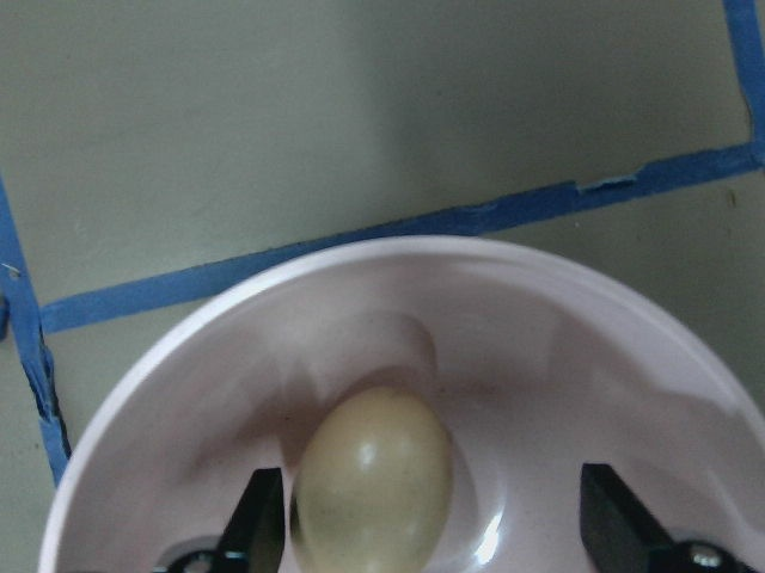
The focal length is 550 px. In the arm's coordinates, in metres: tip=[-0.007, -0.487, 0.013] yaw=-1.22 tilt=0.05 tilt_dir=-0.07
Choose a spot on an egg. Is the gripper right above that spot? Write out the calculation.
Egg: at (371, 476)
Where the gripper would land: (428, 486)
Offset right in the picture ≈ -0.017 m
Offset up in the picture ≈ 0.012 m
Picture right, in the arm's axes = (cos(yaw), sin(yaw)) = (cos(-1.22), sin(-1.22)) = (0.344, -0.939)
Picture up, in the arm's axes = (-sin(yaw), cos(yaw)) = (0.939, 0.344)
Move = offset right × picture right + offset up × picture up = -0.017 × (0.344, -0.939) + 0.012 × (0.939, 0.344) = (0.005, 0.020) m
Goal = tip + move = (-0.007, -0.487) + (0.005, 0.020) = (-0.002, -0.467) m
Length of the move = √(0.005² + 0.020²) = 0.021 m
Lined up (within 0.02 m)? 0.021 ≥ 0.02, so no
